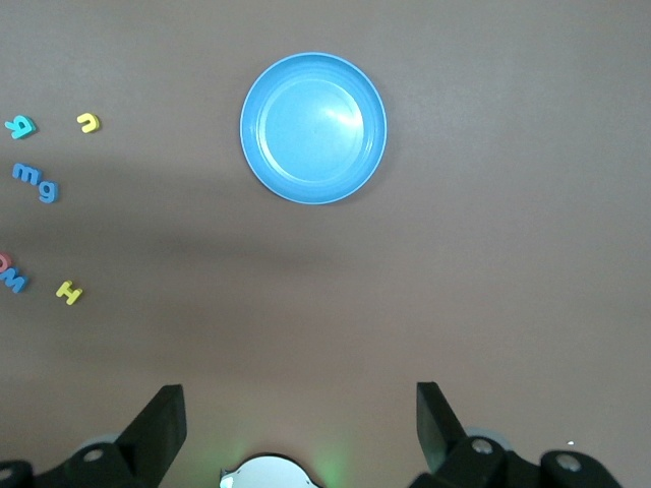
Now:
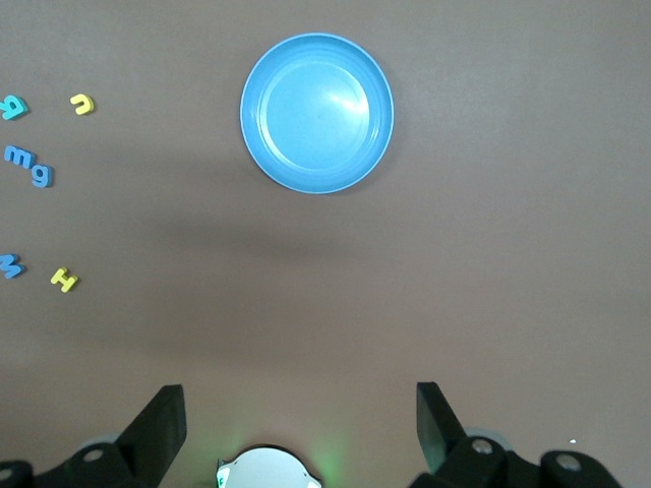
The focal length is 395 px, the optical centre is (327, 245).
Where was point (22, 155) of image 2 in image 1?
[30, 172]
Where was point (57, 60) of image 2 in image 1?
[64, 81]
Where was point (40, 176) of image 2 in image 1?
[47, 192]
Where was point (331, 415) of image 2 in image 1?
[332, 422]
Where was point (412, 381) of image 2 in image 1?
[412, 385]
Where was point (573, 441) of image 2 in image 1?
[571, 443]
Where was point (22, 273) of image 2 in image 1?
[28, 287]
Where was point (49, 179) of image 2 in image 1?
[55, 195]
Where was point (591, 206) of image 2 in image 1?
[578, 212]
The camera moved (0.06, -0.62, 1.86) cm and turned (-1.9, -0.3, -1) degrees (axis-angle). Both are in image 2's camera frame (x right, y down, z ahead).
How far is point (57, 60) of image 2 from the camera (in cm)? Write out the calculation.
In image 1: (64, 81)
Lens distortion: small
Corrected for the turn = (64, 81) rotated by (1.9, 0.3, 1) degrees = (66, 61)
Disparity in x = 66 - 57 = 9 px, too small to triangulate
Depth ≈ 52.4 cm
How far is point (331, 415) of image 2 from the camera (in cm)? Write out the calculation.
In image 1: (332, 422)
Lens distortion: small
Corrected for the turn = (332, 422) rotated by (1.9, 0.3, 1) degrees = (331, 407)
Disparity in y = 407 - 415 = -8 px, too small to triangulate
Depth ≈ 65.8 cm
